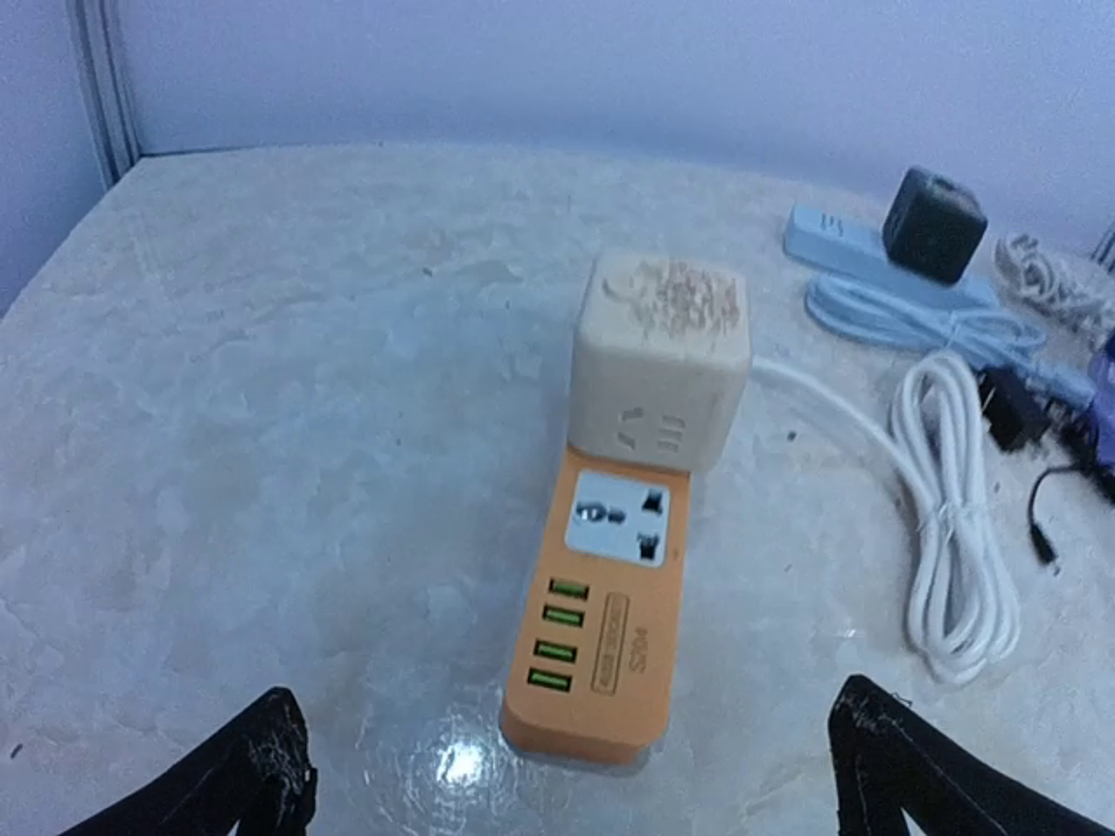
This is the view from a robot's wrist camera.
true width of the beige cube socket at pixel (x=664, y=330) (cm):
5.4
